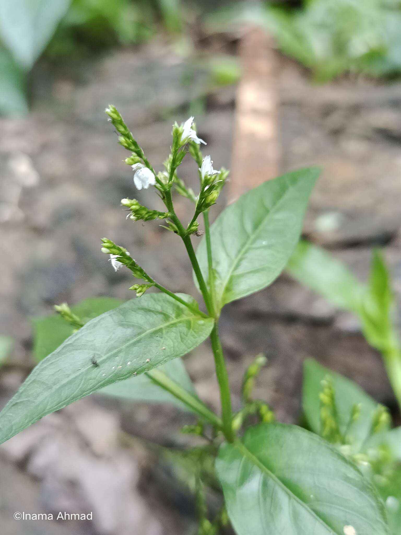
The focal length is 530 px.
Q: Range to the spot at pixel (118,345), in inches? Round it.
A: 6in
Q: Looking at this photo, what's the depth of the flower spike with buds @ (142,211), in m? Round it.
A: 0.14m
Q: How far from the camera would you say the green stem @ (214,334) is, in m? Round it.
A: 0.17m
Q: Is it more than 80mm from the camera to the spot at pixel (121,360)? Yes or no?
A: Yes
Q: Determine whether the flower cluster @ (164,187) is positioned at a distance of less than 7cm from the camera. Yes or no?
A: No
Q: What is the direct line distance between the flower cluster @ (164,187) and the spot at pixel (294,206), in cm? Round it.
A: 6cm
